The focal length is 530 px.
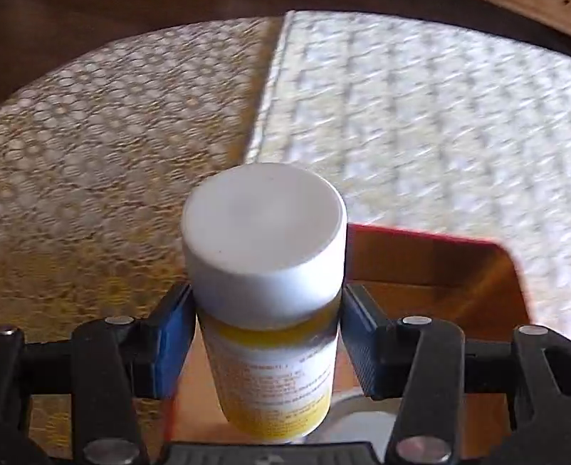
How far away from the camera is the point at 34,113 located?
382 mm

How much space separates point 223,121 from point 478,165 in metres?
0.219

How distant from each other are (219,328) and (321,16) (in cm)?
48.4

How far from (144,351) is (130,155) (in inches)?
11.85

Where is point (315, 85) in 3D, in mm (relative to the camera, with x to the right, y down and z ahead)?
(27, -129, 460)

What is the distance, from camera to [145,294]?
310 mm

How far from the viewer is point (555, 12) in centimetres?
147.4

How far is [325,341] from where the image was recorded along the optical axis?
0.137 m

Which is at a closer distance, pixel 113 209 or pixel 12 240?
pixel 12 240

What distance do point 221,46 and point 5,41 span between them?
3.342 feet

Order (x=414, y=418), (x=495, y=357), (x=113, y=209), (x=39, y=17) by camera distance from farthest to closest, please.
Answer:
(x=39, y=17)
(x=113, y=209)
(x=495, y=357)
(x=414, y=418)

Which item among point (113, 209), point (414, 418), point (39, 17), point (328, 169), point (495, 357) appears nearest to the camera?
point (414, 418)

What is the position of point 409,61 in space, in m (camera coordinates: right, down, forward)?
(0.128, -0.171, 0.516)

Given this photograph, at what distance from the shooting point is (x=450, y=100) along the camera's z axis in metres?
0.487

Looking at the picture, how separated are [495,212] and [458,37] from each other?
27.2 cm

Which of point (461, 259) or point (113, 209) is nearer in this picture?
point (461, 259)

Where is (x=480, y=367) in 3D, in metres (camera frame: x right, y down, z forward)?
(0.037, 0.026, 0.094)

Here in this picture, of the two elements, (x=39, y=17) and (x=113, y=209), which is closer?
(x=113, y=209)

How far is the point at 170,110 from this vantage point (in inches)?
16.25

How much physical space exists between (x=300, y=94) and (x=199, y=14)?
1.097 metres

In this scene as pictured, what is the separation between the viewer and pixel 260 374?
13.7 cm

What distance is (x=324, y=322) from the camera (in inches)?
5.13

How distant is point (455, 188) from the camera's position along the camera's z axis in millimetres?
412
